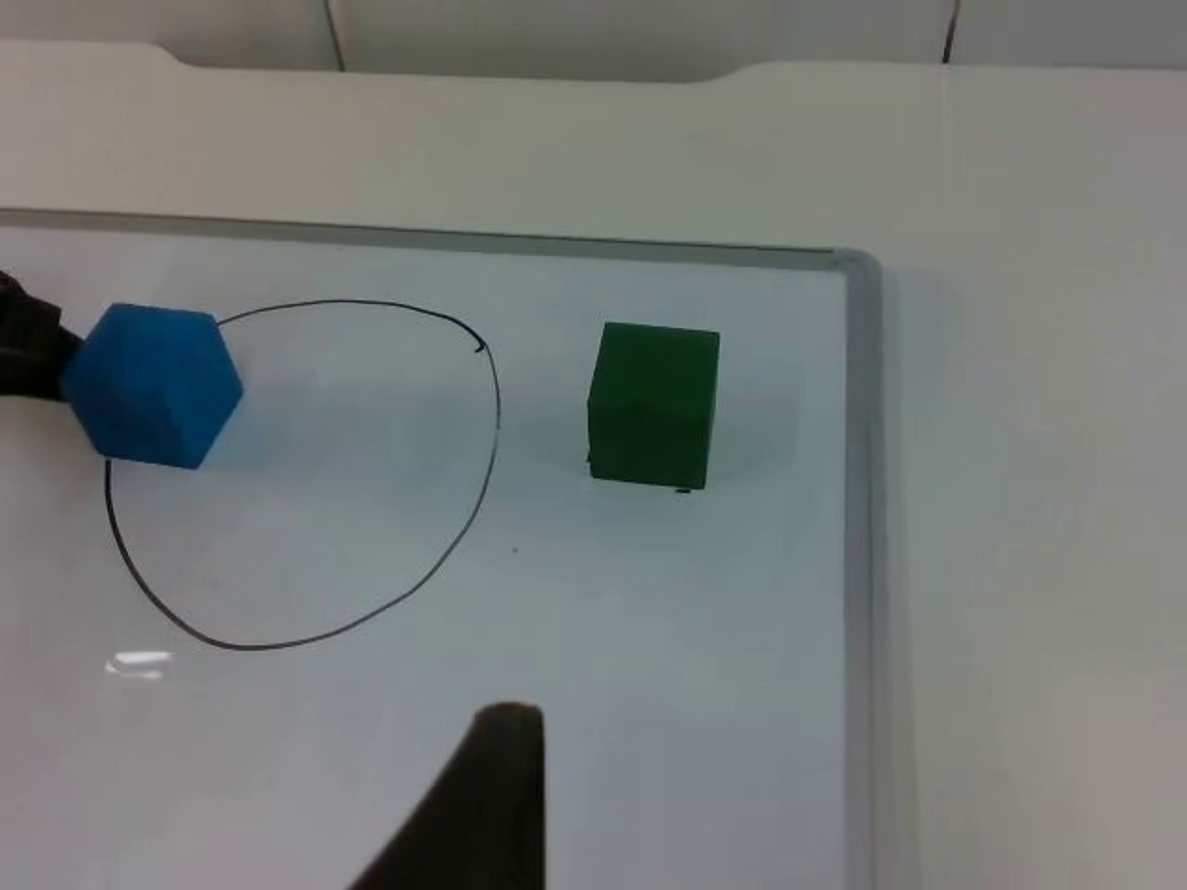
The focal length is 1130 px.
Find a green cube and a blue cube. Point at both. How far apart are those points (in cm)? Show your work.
Green cube: at (655, 403), depth ≈ 44.5 cm
Blue cube: at (153, 386), depth ≈ 46.2 cm
Gap across the image ≈ 20.3 cm
Depth gap = 46.2 − 44.5 = 1.7 cm
Total distance = √(gap across the image² + depth gap²) = √(20.3² + 1.7²) = 20.4 cm
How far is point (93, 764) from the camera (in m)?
0.411
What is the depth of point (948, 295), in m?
0.557
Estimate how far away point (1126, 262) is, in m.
0.566
